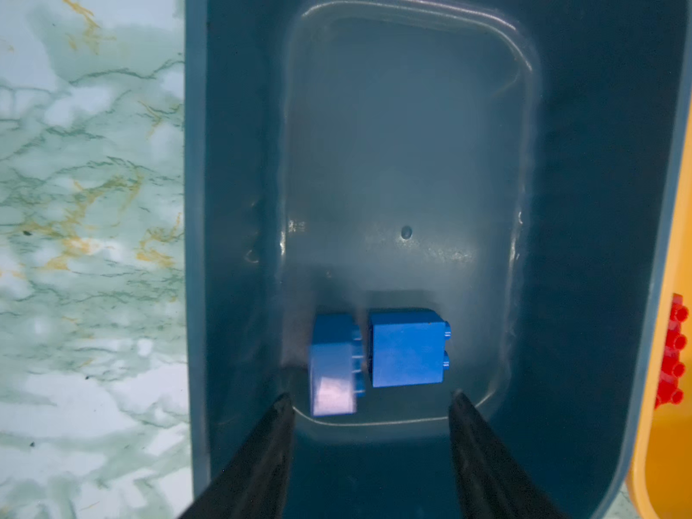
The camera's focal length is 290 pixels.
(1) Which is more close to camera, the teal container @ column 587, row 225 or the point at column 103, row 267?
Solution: the teal container @ column 587, row 225
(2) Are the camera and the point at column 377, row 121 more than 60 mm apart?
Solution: yes
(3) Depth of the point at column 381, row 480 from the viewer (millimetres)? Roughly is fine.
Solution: around 151 mm
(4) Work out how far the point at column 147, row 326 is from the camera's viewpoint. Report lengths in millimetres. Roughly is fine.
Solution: around 158 mm
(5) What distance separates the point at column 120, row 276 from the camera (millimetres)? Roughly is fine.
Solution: around 153 mm
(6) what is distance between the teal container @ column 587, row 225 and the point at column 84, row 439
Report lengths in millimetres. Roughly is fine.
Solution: around 268 mm
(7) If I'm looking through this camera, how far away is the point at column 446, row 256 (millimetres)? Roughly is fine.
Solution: around 160 mm
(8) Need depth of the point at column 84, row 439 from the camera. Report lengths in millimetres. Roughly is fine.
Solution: around 166 mm
